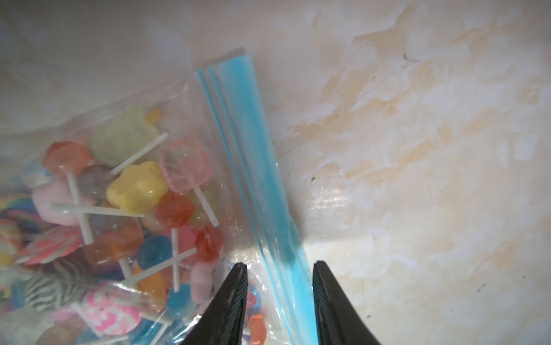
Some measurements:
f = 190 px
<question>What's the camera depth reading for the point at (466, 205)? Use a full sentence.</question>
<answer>The point at (466, 205) has a depth from the camera of 4.5 inches.</answer>
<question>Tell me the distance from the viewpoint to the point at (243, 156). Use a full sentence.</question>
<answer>The point at (243, 156) sits 3.7 inches from the camera.</answer>
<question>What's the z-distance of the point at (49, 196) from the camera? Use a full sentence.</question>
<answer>The point at (49, 196) has a depth from the camera of 3.0 inches.</answer>
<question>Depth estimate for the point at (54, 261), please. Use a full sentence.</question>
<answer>Along the camera's viewing axis, the point at (54, 261) is 3.0 inches out.</answer>
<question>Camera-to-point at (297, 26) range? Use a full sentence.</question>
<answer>Along the camera's viewing axis, the point at (297, 26) is 3.2 inches out.</answer>
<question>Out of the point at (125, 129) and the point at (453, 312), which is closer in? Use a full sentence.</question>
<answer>Of the point at (125, 129) and the point at (453, 312), nearest the camera position is the point at (125, 129).</answer>
